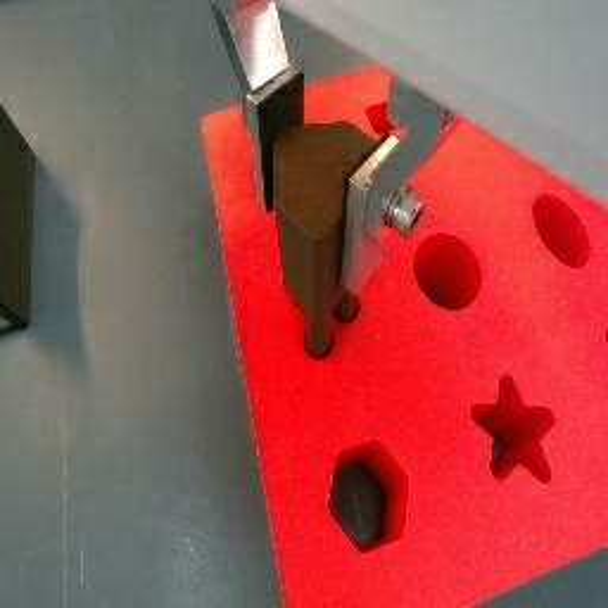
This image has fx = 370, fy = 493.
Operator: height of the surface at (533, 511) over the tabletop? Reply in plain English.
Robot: It's 5.1cm up.
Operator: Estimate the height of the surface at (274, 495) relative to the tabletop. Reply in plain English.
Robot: Its height is 5.1cm.
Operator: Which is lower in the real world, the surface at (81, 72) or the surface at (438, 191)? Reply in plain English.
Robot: It's the surface at (81, 72).
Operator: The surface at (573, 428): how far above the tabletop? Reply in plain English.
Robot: It's 5.0cm up.
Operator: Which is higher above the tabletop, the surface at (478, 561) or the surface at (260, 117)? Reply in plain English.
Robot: The surface at (260, 117) is higher.
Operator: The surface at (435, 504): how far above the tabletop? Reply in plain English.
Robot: Its height is 5.1cm.
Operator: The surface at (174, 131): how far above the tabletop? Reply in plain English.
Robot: It's 0.0cm up.
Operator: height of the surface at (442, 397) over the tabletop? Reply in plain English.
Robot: It's 5.0cm up.
